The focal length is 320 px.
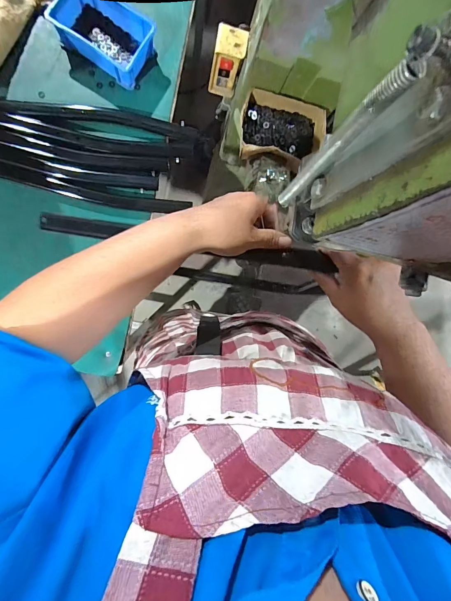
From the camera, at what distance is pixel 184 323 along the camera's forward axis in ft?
2.146

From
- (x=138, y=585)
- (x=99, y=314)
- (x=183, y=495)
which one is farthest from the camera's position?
(x=99, y=314)

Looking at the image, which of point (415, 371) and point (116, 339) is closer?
point (415, 371)

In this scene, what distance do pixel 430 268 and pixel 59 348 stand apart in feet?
1.042

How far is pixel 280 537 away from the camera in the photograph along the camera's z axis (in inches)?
6.62

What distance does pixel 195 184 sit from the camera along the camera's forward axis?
1.294 metres

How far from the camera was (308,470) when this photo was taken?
0.606ft

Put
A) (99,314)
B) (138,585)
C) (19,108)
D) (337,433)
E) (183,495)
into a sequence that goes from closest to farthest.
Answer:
(138,585) → (183,495) → (337,433) → (99,314) → (19,108)

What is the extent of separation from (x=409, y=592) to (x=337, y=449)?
6.8 cm

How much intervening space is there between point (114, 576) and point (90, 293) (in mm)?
199

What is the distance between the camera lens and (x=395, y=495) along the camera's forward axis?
0.559 ft

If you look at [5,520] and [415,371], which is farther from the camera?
[415,371]

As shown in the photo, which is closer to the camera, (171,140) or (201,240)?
(201,240)

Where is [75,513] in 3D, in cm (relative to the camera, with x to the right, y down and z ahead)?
(-7.6, 10.8, 16.3)

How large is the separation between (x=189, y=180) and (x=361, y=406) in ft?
4.008

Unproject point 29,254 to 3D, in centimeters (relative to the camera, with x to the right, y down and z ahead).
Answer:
(-34.0, -8.0, 55.8)

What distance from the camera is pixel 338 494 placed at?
166 millimetres

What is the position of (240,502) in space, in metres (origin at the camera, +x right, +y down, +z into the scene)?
(0.008, 0.108, 0.171)

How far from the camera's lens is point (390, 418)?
23.9 centimetres

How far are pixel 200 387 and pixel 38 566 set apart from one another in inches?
4.92

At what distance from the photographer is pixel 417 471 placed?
0.204m

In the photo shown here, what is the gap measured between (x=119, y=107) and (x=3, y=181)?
23.8 cm

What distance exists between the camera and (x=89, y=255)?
0.286m
